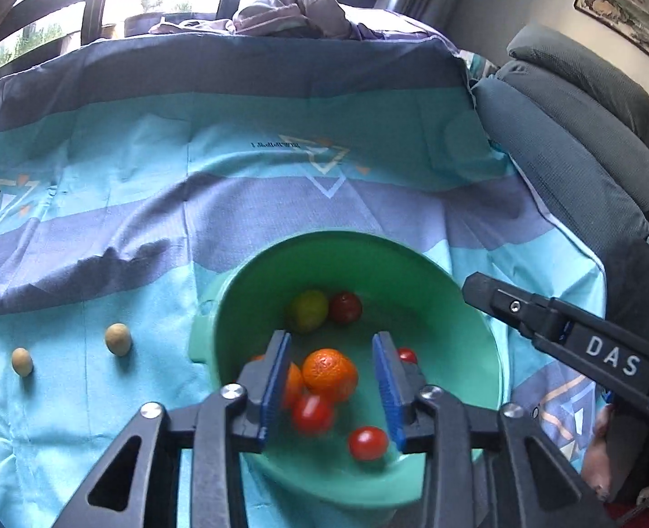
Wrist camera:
Query: How far is the spot at pixel <441, 284> from where the picture was taken? Reply in plain English.
Result: That's 0.228 metres.
Query: what depth is the blurred red tomato located at <312, 414> at
Reply in plain English.
Result: Maybe 0.164 metres.
Query: Find the depth of the yellow-green fruit located at <308, 310>. Reply in plain English.
Result: Depth: 0.230 metres.
